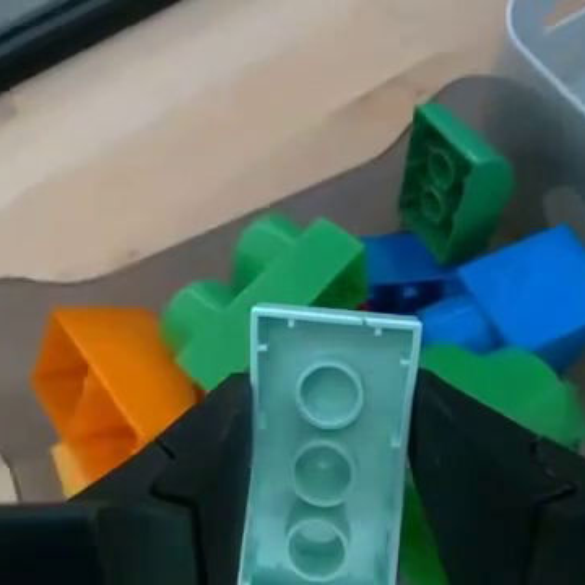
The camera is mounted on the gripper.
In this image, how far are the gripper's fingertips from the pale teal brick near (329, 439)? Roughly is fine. Approximately 0.01 m.
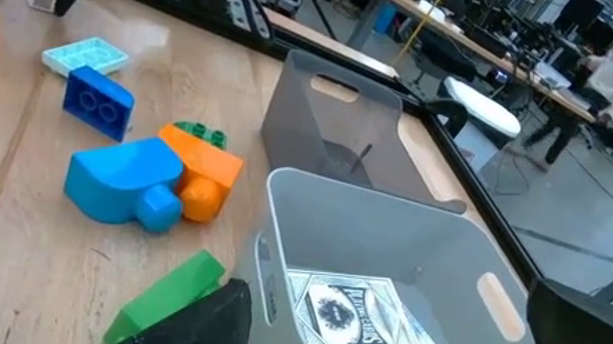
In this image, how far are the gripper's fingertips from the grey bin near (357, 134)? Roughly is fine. Approximately 0.41 m.
